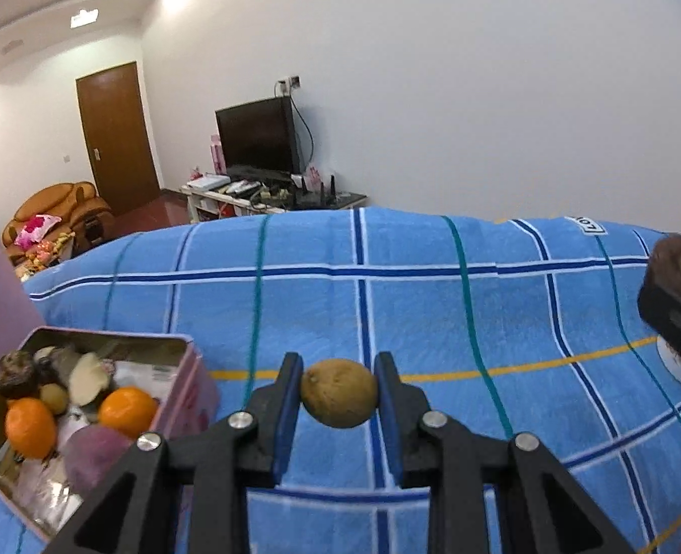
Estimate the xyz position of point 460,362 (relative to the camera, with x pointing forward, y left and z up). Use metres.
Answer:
(0.193, -0.082, -0.057)

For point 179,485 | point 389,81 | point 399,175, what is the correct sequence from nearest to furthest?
point 179,485 < point 389,81 < point 399,175

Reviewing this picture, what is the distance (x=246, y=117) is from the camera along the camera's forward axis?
162.2cm

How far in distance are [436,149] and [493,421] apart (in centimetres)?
121.1

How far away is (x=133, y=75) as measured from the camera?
2749 mm

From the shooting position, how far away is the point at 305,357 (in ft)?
0.67

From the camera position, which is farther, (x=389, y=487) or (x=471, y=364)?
(x=471, y=364)

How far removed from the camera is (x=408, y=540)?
0.10m

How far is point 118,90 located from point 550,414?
4699mm

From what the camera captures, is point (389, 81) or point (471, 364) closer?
point (471, 364)

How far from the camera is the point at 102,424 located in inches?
4.52

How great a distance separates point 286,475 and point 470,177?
4.021ft

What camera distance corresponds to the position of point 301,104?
59.20 inches

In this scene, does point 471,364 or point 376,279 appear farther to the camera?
point 376,279

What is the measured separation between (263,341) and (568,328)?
0.788 feet

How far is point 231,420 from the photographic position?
0.250 ft

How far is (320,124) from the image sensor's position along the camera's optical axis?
4.891 feet

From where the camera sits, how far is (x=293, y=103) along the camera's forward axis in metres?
1.52

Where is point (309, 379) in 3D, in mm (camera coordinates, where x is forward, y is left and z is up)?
(105, 11, -36)

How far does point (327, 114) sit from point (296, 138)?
27.2 cm

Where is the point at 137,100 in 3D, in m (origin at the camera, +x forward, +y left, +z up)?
(2.951, 2.701, 2.384)

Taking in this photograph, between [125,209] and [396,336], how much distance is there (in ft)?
14.50

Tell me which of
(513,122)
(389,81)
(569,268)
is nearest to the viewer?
(569,268)
